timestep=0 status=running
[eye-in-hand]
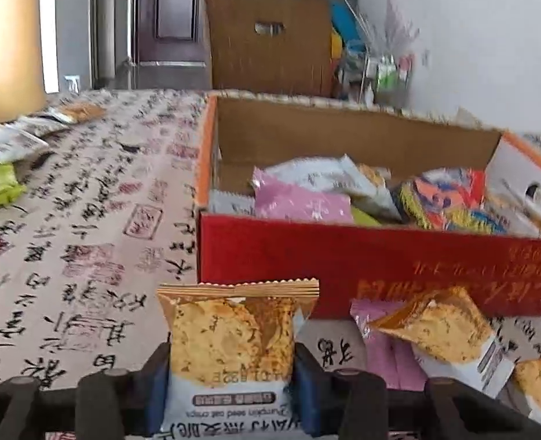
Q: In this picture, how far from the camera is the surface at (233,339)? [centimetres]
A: 12.9 cm
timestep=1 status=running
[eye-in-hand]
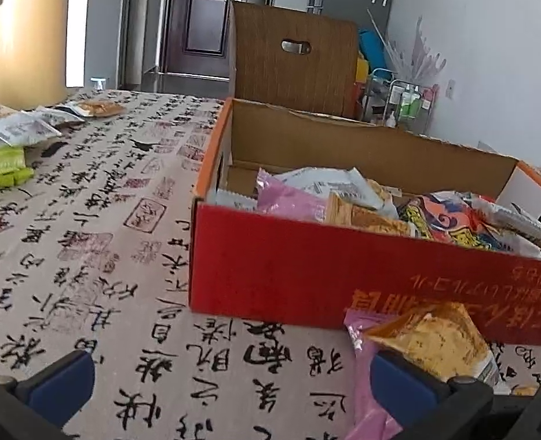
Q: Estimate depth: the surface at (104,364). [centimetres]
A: 19.3 cm
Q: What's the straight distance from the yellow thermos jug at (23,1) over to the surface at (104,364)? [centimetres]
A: 51.0 cm
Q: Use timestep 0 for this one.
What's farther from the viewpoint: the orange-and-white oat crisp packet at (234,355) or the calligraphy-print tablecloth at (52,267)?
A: The calligraphy-print tablecloth
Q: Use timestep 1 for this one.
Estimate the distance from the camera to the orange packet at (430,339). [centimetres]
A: 18.0 cm
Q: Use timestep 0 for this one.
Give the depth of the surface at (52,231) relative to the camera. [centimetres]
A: 30.3 cm
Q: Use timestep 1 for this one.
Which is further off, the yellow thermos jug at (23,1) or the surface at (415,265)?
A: The yellow thermos jug at (23,1)
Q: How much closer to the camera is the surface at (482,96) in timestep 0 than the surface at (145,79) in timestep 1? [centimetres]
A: 259.2 cm
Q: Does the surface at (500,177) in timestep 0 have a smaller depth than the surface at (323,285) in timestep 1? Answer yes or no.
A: No
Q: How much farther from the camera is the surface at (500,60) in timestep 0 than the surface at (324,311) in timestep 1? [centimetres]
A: 109.5 cm
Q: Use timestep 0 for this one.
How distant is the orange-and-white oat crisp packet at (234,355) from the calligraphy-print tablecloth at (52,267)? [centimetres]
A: 19.5 cm
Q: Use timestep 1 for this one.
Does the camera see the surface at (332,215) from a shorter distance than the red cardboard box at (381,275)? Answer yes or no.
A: No
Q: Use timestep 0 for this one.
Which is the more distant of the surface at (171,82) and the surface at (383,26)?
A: The surface at (171,82)
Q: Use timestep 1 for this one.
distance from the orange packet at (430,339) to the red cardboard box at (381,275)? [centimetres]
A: 5.1 cm
